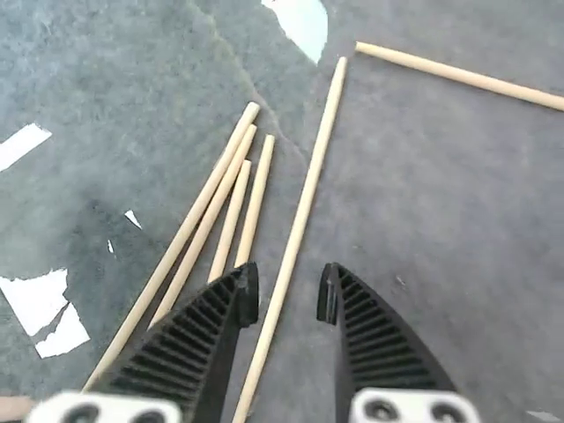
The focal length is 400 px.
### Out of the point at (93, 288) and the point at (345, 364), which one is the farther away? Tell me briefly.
The point at (93, 288), it's more distant.

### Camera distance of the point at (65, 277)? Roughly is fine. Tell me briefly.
8 inches or so.

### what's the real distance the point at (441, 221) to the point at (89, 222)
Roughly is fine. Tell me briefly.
They're about 7 inches apart.

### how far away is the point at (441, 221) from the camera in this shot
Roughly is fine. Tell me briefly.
Around 8 inches.

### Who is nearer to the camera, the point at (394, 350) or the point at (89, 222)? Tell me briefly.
The point at (394, 350) is closest.

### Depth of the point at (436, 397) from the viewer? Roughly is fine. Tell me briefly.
Estimated at 3 inches.

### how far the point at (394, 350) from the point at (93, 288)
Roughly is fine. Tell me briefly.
approx 7 inches

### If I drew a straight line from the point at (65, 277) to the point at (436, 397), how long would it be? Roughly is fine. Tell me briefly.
It comes to 8 inches.

